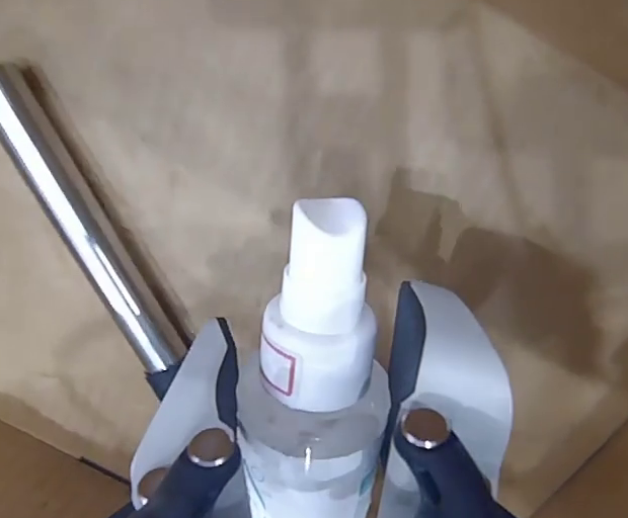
what depth is the shiny metal rod at (65,211) at

0.156 metres

Which one is farther, camera-wise: the surface at (18,500) or the spray bottle at (312,416)?

the surface at (18,500)

depth of the surface at (358,445)

0.100 metres

